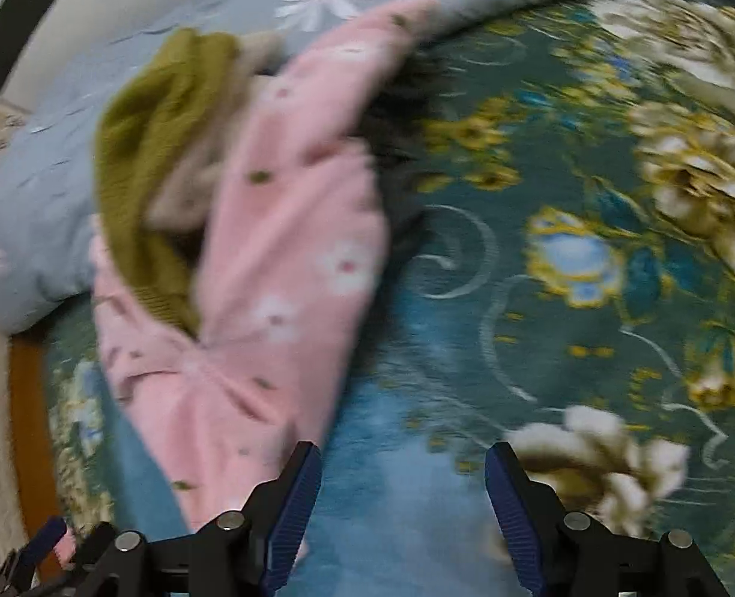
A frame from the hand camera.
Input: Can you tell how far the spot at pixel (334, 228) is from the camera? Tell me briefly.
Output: The z-distance from the camera to the spot at pixel (334, 228) is 24.5 centimeters.
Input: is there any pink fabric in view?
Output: yes, with a flower print
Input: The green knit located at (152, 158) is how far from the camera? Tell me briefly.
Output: Measured from the camera, the green knit located at (152, 158) is 25.1 centimeters away.
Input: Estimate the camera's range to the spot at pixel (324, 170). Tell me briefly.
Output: The distance from the camera to the spot at pixel (324, 170) is 24.3 centimeters.
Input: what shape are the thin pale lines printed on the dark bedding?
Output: curling swirls
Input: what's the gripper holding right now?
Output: Nothing, its jaws are open and empty.
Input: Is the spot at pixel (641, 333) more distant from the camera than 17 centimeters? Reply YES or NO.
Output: YES.
